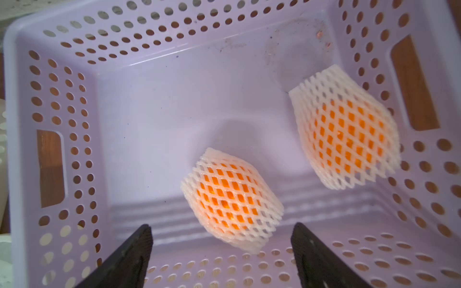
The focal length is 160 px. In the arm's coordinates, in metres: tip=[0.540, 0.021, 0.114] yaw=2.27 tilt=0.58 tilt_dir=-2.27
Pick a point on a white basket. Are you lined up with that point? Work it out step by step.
White basket: at (178, 91)
Going straight down, the gripper lands at: (228, 211)
Offset right in the image ~ -0.067 m
Offset up in the image ~ 0.118 m
Image right, in the arm's axes = (cos(yaw), sin(yaw)) = (cos(2.27), sin(2.27)) = (-0.644, 0.765)
Image up, in the arm's axes = (-sin(yaw), cos(yaw)) = (-0.765, -0.644)
Move = offset right * image right + offset up * image up = -0.067 * (-0.644, 0.765) + 0.118 * (-0.765, -0.644) = (-0.047, -0.127) m
New position = tip + move = (0.540, 0.021) + (-0.047, -0.127) = (0.493, -0.106) m
Distance to move = sqrt((-0.047)**2 + (-0.127)**2) = 0.135 m
Lined up (within 0.02 m)? 0.135 >= 0.02, so no
